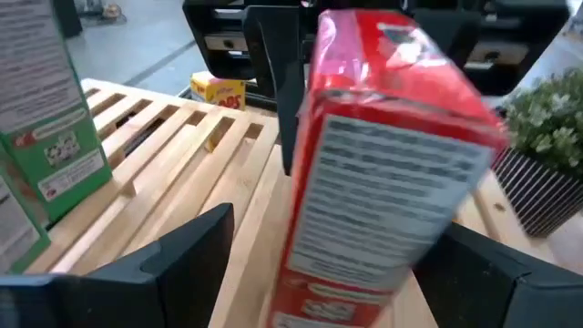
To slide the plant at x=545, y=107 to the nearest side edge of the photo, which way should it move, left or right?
right
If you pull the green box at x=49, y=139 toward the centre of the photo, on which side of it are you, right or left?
right
